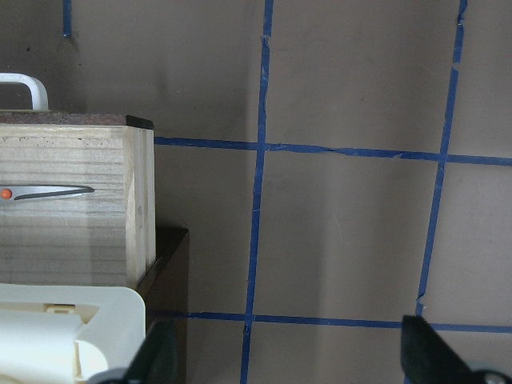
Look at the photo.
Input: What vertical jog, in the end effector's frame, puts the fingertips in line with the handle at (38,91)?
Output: The up/down move of the end effector in its own frame that lines it up with the handle at (38,91) is 13.2 centimeters up.
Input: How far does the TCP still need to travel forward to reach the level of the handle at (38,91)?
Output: The remaining forward travel before the fingers are even with the handle at (38,91) is 21.3 centimeters.
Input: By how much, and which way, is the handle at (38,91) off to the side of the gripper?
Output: I need to move sideways to line up with the handle at (38,91), and the move is 22.5 centimeters to the left.
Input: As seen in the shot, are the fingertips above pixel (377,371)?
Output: Yes.
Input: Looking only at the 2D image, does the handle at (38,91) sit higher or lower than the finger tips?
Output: The handle at (38,91) is higher in the 2D image.
